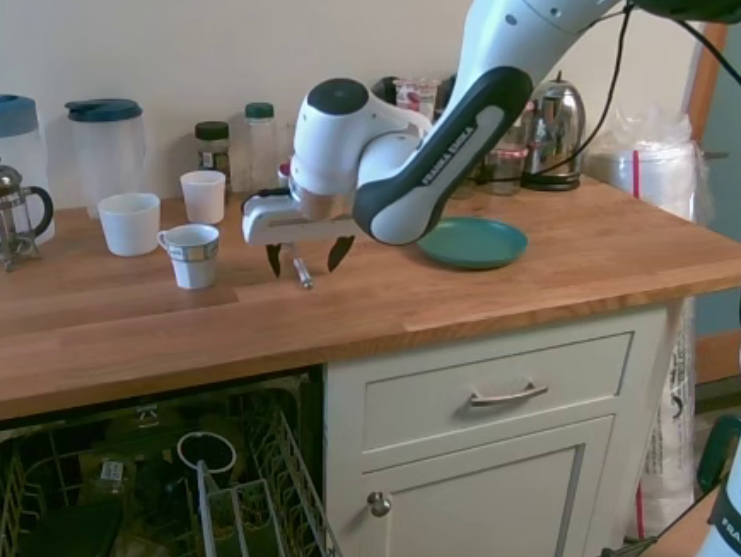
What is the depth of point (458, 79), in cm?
66.6
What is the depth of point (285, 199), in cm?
90.2
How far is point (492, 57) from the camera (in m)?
0.639
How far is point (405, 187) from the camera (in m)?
0.723
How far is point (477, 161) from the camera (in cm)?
69.7
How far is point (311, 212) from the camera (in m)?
0.881
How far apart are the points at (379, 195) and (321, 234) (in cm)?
22.9
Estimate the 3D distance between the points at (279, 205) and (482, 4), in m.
0.367
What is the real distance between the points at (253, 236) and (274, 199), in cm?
6.5
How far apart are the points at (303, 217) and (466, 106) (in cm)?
32.5
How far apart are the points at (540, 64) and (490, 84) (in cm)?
5.2
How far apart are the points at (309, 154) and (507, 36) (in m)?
0.268
